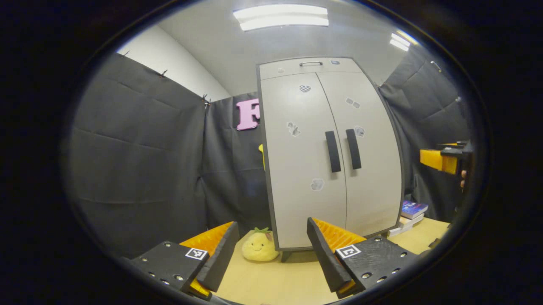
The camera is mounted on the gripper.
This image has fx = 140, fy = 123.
* **nearer of the spot at [232, 151] and the spot at [301, 92]:** the spot at [301, 92]
* **the metal handle at [310, 64] z distance from camera:** 539 mm
